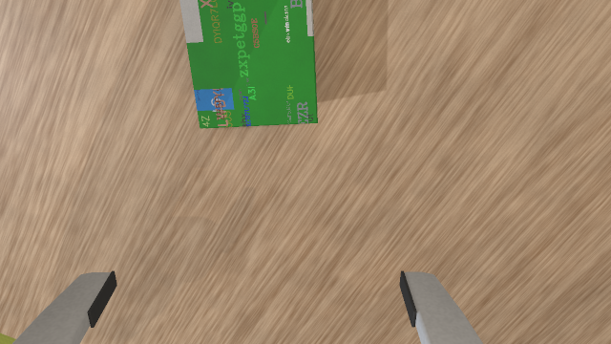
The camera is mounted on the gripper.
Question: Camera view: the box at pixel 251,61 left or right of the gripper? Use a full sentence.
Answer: To grasp the box at pixel 251,61, the jaws have to slide left.

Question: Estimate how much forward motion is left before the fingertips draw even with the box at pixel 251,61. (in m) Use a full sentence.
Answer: In the gripper's forward direction, the gap from the tips to the box at pixel 251,61 measures 0.214 m.

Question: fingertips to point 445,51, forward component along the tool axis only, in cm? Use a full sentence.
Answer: Point 445,51 lies ahead of the gripper tips, along the gripper axis, by 25.6 cm.

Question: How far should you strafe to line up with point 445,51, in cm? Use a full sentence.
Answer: For the fingers to line up with point 445,51, the hand should shift 11.3 cm right.

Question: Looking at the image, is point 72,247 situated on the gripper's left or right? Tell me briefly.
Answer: In this image, point 72,247 sits on the gripper's left.

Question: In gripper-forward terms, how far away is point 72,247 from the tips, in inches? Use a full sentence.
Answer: The approach depth from the fingertips to point 72,247 is about 10.5 in.

